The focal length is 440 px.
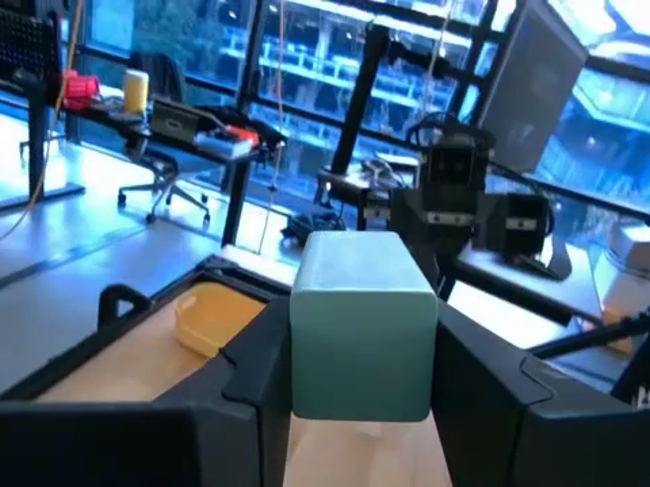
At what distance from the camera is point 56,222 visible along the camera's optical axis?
280.8 centimetres

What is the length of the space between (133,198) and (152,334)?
315.7cm

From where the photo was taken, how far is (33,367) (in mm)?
1682

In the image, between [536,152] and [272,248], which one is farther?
[272,248]

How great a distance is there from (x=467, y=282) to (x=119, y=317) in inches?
31.67

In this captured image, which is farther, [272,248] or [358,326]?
[272,248]

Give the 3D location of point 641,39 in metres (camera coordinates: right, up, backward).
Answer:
(2.097, 1.353, -2.927)

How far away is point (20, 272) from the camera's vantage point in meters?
2.214

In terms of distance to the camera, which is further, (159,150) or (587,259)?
(159,150)

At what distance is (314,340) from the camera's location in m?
0.089

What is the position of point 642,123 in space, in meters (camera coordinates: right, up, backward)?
(2.224, 0.840, -3.086)

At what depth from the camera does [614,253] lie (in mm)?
3179

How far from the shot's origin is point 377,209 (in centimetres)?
116.9

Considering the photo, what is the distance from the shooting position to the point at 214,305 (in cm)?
70.0

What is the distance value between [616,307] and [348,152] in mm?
2710

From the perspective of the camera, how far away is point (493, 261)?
1156 mm

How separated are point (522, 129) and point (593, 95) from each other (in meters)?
2.521

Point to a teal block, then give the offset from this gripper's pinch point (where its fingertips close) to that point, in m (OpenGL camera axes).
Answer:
[359, 325], offset (-0.001, 0.004, 0.021)
